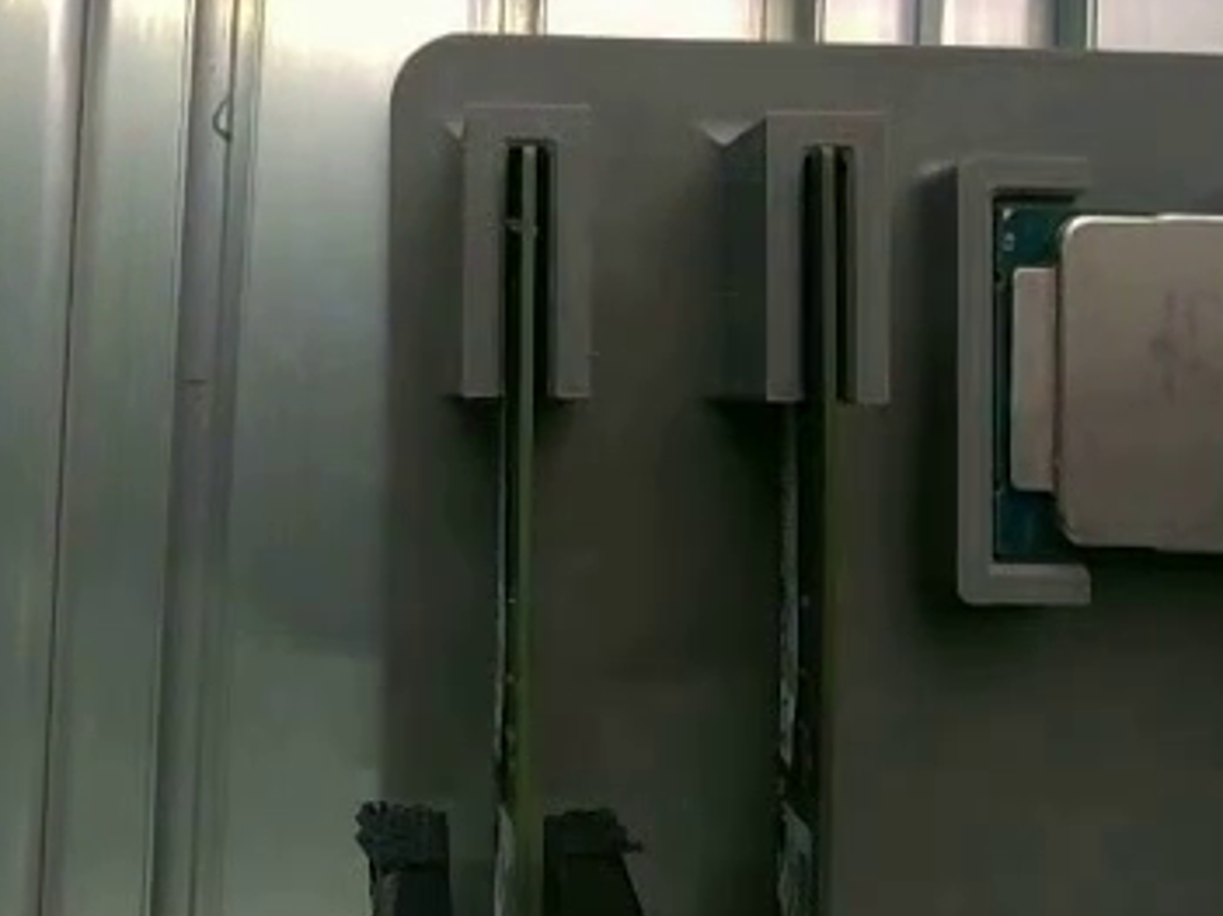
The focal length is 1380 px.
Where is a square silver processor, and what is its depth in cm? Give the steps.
Location: (1203, 419)
Endpoints: (1205, 217), (1205, 552)
Span in pixels = 552 − 217 = 335 px
Actual span ≈ 4.3 cm
Distance = focal length × actual span ÷ span in pixels = 1380 × 4.3 ÷ 335 = 17.7 cm
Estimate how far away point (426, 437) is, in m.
0.186
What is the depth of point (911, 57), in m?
0.190
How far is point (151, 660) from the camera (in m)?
0.190
